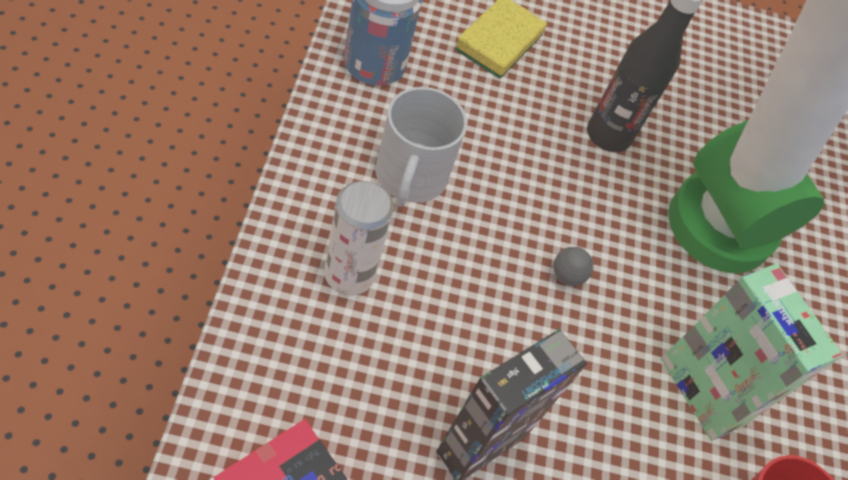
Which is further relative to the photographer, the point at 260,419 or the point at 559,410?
the point at 559,410

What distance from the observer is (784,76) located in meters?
0.766

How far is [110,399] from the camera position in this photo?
146.5 cm

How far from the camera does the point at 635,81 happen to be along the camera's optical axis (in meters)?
0.956

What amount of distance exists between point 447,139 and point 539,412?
349 mm

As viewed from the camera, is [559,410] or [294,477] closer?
[294,477]

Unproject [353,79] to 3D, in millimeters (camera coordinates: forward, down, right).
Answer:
(1039, -193, -85)

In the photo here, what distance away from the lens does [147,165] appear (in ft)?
5.663

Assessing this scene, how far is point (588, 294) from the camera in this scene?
0.937 m

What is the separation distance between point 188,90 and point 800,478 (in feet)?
4.789

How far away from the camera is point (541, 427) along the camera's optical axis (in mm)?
844

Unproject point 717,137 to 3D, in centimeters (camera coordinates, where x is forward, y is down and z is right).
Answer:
(93.3, -11.1, 31.7)

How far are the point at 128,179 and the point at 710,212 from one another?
1.166 metres

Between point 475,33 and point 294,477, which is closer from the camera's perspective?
point 294,477

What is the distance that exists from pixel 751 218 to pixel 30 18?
1.607 metres

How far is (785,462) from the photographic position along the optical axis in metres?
0.769

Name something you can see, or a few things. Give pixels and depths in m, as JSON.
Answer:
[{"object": "bottle", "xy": [641, 78], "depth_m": 0.948}]

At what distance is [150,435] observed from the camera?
144.5 centimetres
